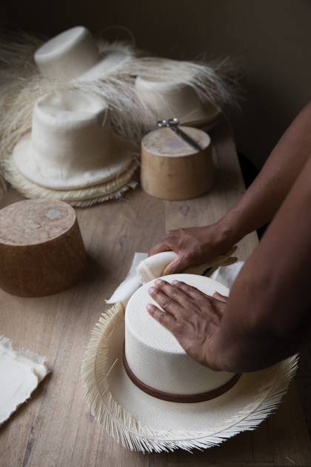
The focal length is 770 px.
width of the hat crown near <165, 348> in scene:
7.2 in
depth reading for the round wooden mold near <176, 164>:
68.4 in
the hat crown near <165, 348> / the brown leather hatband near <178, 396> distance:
3.1 in
